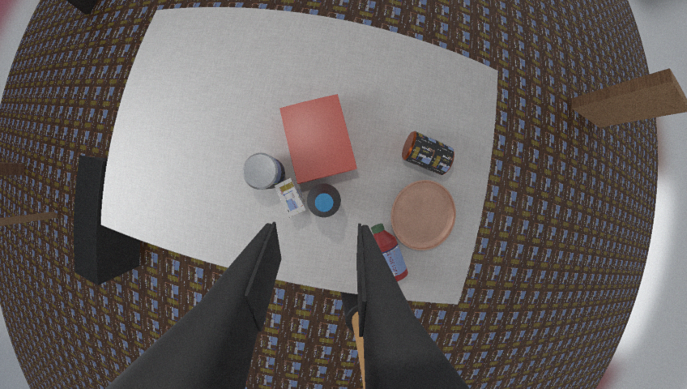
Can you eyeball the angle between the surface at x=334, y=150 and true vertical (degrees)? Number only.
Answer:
90
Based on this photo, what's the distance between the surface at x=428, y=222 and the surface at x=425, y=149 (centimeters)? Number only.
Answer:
19.1
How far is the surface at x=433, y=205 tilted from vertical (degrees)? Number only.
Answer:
90
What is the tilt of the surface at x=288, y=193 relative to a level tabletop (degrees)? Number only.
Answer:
0
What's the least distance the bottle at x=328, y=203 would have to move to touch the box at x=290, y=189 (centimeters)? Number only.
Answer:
1.0
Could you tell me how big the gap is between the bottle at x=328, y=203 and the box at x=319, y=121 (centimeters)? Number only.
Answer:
1.3
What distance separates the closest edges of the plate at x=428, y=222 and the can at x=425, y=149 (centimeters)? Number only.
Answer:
2.1
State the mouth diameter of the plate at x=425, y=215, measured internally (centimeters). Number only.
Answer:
16.9
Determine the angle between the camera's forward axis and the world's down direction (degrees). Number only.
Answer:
5
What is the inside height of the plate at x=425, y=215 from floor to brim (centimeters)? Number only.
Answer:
1.1
